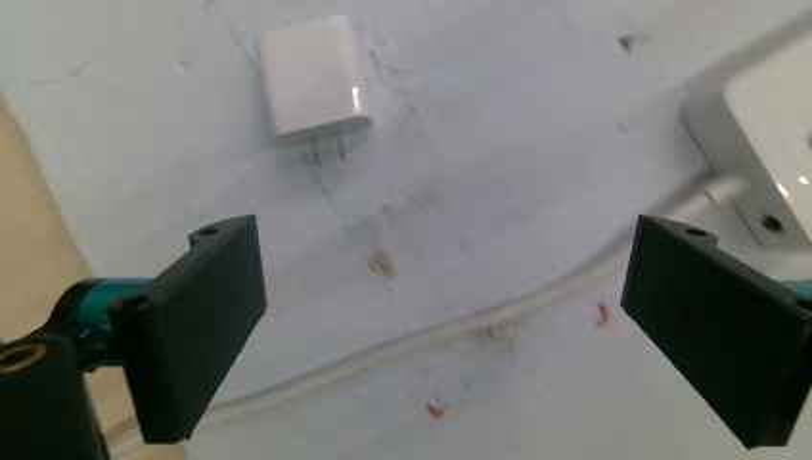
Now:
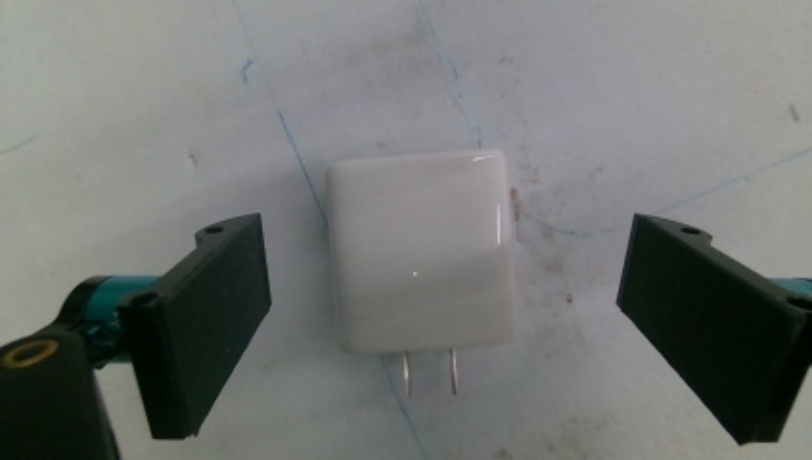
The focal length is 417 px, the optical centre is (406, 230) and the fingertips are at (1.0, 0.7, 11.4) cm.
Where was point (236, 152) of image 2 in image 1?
[208, 55]
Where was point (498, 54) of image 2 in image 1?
out of view
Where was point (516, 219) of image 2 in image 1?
[375, 68]
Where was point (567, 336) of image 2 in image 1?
[414, 132]
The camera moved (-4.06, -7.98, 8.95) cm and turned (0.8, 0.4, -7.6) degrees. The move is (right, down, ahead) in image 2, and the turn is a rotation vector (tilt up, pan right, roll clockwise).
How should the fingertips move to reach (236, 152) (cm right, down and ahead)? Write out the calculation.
Match in image 1: (208, 55)
Lens distortion: small
Corrected for the turn = (208, 55) rotated by (-0.8, -0.4, 7.6) degrees = (230, 37)
Disparity in y = 37 - 152 = -115 px
Pixels from centre = 37 - 230 = -193 px
Depth = (focal length * move down - pixels from centre * move ahead) / disparity = (417 * (-7.98) - (-193) * 8.95) / (-115) = (-3327.66 - (-1727.35)) / (-115) = -1600.31 / (-115) = 13.9 cm
Right of the camera = (x - centre x) * depth / focal length = (236 - 406) * 13.9 / 417 = -5.7 cm
Down from the camera = (y - centre y) * depth / focal length = (152 - 230) * 13.9 / 417 = -2.6 cm
Offset = (right, down, depth) - fingertips = (-5.7, -2.6, 13.9) - (1.0, 0.7, 11.4) = (-6.7, -3.3, 2.5) cm
Would closing now pinch that exact spot? no
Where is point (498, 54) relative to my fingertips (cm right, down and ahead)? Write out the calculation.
Match in image 1: out of view, so can't triangulate
Estimated depth: about 13.1 cm
Right of the camera = (x - centre x) * depth / focal length = (498 - 406) * 13.1 / 417 = 2.9 cm
Down from the camera = (y - centre y) * depth / focal length = (54 - 230) * 13.1 / 417 = -5.5 cm
Offset = (right, down, depth) - fingertips = (2.9, -5.5, 13.1) - (1.0, 0.7, 11.4) = (1.9, -6.2, 1.7) cm
Would closing now pinch that exact spot? no
